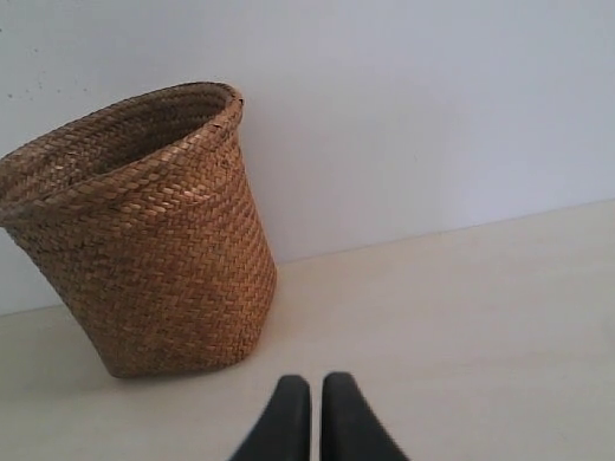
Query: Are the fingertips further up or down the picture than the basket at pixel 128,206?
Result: down
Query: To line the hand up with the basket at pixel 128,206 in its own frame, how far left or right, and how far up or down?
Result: 14.9 centimeters left, then 5.2 centimeters down
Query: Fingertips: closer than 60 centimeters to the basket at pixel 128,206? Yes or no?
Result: yes
